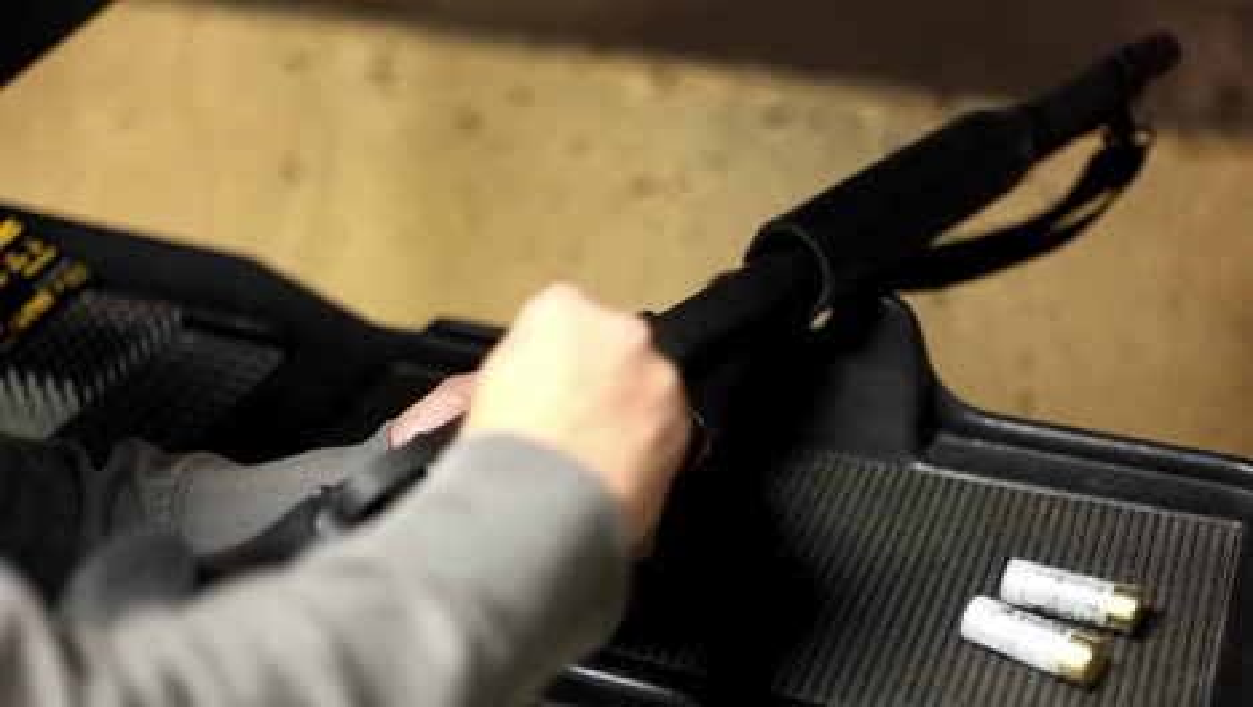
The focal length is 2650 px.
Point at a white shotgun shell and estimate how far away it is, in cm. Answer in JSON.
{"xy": [1034, 641], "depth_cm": 108.3}
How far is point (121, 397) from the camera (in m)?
1.287
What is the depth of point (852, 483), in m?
1.203
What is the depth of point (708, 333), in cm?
102.2
